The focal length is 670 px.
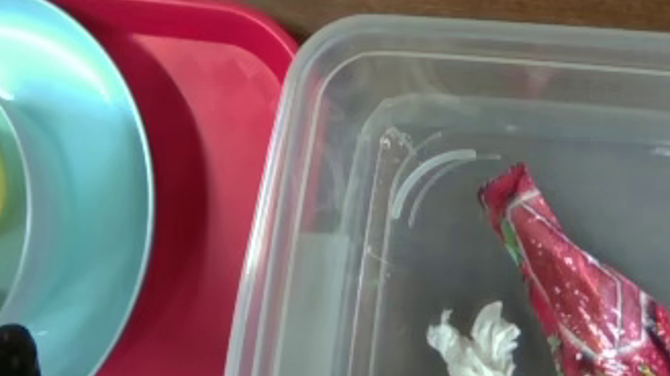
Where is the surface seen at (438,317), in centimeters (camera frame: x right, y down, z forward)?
(3.7, 4.6, 24.2)

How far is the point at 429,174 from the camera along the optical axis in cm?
24.4

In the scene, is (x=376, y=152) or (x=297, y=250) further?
(x=376, y=152)

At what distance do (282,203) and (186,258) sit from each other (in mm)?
119

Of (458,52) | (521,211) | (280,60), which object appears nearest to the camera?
(458,52)

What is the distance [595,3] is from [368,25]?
0.441ft

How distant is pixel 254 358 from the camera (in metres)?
0.152

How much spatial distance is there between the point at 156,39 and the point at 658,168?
198 millimetres

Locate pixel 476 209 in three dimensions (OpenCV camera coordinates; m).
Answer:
(0.052, 0.007, 0.241)

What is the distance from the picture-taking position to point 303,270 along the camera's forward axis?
163mm

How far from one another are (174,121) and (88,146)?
3.4cm

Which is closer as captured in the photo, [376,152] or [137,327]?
[376,152]

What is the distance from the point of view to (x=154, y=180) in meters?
0.265

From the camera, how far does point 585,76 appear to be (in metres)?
0.156

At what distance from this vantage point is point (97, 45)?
0.246 m

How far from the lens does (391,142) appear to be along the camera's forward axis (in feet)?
0.799

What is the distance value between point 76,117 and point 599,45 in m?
0.199

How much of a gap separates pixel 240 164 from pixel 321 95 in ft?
0.360

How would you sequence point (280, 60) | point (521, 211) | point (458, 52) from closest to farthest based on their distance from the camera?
1. point (458, 52)
2. point (521, 211)
3. point (280, 60)

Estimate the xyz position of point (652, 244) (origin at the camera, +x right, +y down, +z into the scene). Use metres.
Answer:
(0.111, 0.019, 0.231)

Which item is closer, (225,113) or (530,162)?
(530,162)

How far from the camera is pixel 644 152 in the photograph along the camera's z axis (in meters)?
0.232

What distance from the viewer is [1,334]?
91mm
